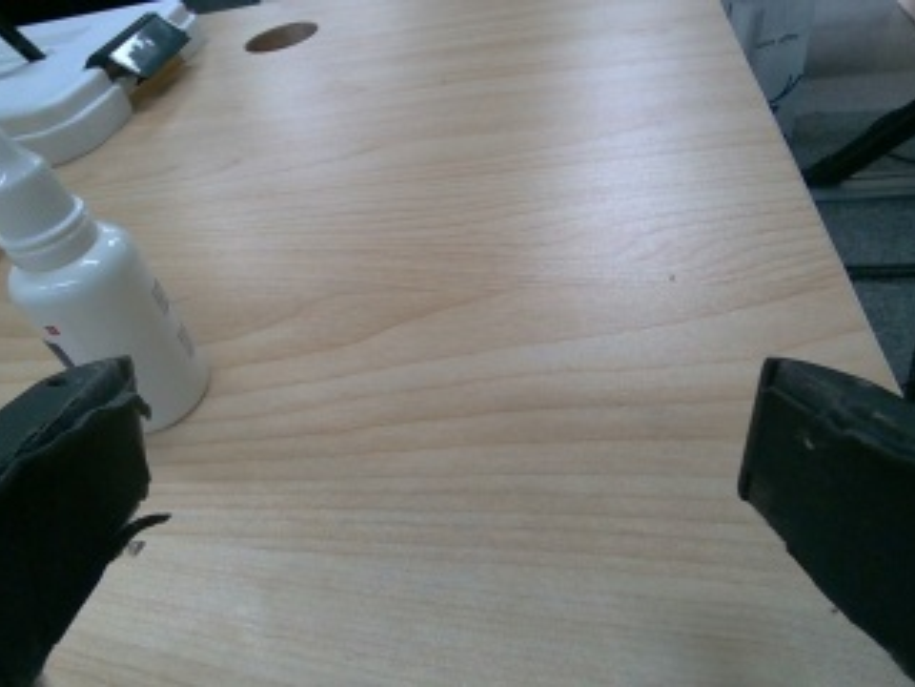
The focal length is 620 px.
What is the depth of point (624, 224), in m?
0.188
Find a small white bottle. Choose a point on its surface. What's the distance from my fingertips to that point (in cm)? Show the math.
Where the fingertips would meet: pixel (439, 379), depth ≈ 11.2 cm
Small white bottle: pixel (87, 290), depth ≈ 14.0 cm
Ahead = object depth - fingertip depth = 14.0 - 11.2 = 2.8 cm
Right of the fingertips ≈ -7.7 cm
Down from the fingertips ≈ -1.8 cm
Distance = sqrt(ahead^2 + right^2 + down^2) = sqrt(2.8^2 + (-7.7)^2 + (-1.8)^2) = 8.4 cm
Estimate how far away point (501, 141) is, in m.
0.240
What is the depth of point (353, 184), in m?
0.241
